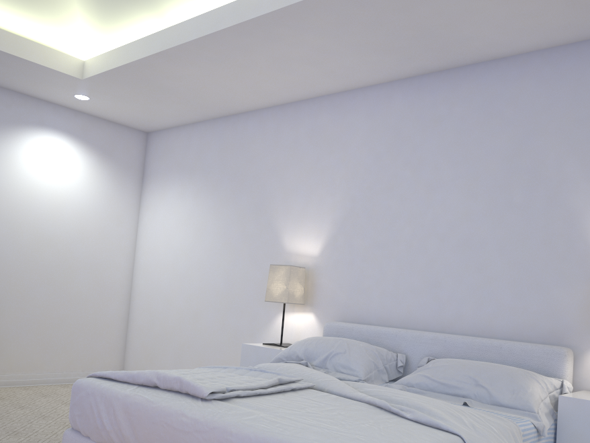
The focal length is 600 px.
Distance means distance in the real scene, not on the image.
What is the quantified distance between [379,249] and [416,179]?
52 centimetres

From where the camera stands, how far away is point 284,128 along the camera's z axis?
4817 millimetres

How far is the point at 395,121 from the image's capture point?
4.12m

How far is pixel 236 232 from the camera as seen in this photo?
500 cm

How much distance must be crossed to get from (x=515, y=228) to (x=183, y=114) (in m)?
3.13

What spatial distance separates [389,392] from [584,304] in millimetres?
1253

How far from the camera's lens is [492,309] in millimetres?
3463

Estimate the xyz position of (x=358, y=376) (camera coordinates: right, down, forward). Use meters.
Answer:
(0.36, 0.87, 3.32)

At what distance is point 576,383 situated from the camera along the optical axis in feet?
10.2

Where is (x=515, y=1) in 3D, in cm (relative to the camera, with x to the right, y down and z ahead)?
(109, -109, 303)

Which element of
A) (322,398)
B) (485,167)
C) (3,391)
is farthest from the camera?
(3,391)

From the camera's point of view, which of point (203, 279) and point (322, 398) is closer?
point (322, 398)

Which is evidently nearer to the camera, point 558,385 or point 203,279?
point 558,385

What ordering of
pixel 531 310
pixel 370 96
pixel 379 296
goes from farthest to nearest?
1. pixel 370 96
2. pixel 379 296
3. pixel 531 310

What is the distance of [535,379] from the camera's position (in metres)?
2.88

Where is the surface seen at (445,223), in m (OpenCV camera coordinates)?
(0.95, 0.01, 3.75)

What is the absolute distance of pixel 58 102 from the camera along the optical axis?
532cm

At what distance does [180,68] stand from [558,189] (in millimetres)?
2626

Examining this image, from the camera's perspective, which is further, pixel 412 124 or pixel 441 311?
pixel 412 124

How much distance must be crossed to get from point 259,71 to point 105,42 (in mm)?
1292

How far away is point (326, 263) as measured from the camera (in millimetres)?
4323

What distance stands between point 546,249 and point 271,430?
2.11 meters

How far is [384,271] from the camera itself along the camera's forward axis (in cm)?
399
